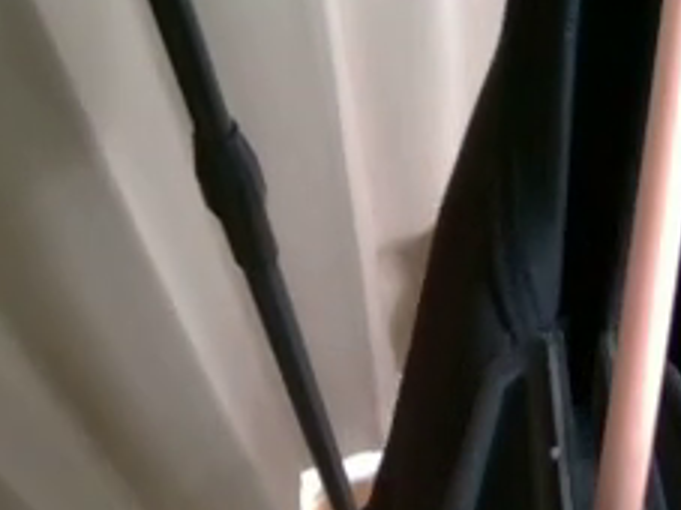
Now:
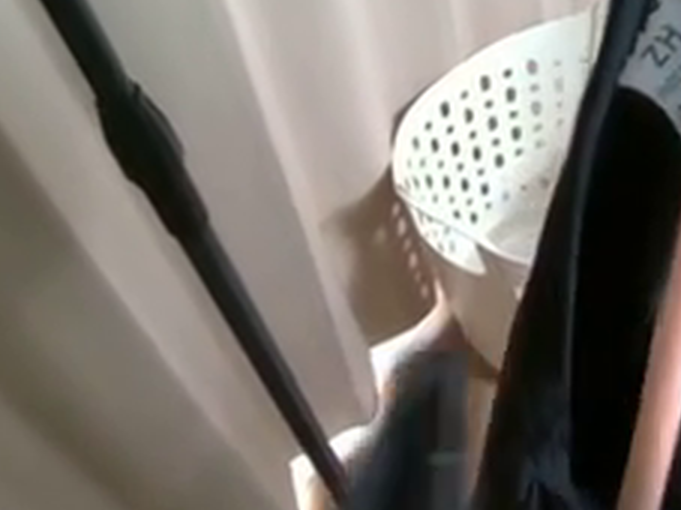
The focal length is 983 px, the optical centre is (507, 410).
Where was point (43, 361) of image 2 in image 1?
[88, 347]
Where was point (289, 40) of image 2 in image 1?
[385, 77]
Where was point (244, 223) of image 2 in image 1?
[306, 242]
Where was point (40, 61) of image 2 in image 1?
[145, 66]
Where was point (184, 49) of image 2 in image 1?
[283, 72]
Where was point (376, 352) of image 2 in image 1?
hidden
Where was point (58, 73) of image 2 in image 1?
[159, 80]
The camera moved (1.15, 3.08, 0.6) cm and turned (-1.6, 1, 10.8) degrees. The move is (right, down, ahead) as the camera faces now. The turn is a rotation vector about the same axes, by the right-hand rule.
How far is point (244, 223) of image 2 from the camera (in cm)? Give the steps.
Match in image 1: (306, 242)
Lens distortion: small
Corrected for the turn = (306, 242) rotated by (1.6, -1, -10.8) degrees = (256, 256)
Shift in y = 256 − 223 = 33 px
Pixels from centre = 256 − 410 = -154 px
Depth = (focal length × move down − pixels from centre × move ahead) / shift = (983 × 3.08 − (-154) × 0.6) / 33 = (3027.64 − (-92.4)) / 33 = 3120.04 / 33 = 94.5 cm
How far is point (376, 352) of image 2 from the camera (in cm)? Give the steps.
Match in image 1: hidden, so can't triangulate
Estimated depth ≈ 127.9 cm
